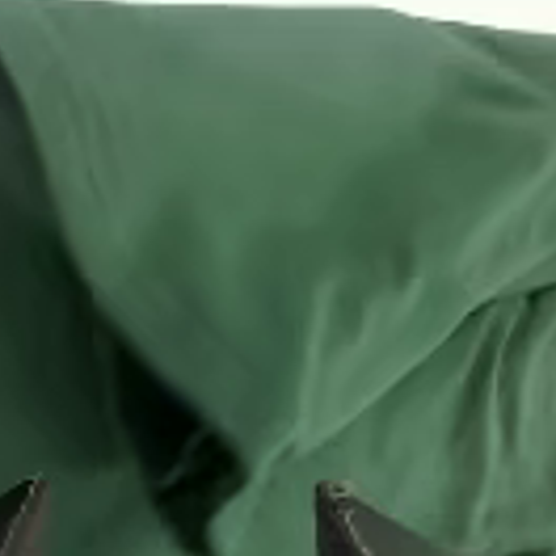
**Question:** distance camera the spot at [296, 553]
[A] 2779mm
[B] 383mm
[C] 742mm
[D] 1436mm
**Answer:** [B] 383mm

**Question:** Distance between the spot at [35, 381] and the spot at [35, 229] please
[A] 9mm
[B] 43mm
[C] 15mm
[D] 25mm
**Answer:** [B] 43mm

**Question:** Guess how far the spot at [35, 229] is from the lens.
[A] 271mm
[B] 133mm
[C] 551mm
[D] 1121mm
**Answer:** [A] 271mm

